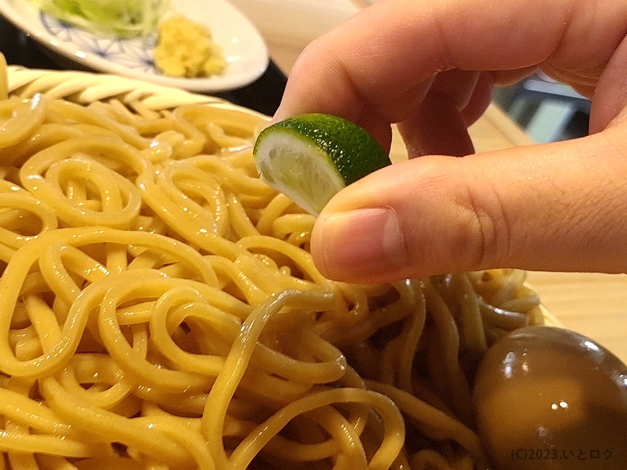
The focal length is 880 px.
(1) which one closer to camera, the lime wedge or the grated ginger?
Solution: lime wedge
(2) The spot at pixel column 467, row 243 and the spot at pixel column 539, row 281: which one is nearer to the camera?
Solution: spot at pixel column 467, row 243
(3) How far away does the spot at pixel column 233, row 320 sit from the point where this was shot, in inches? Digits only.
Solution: 7.9
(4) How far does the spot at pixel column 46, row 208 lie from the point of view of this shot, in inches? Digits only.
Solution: 8.5
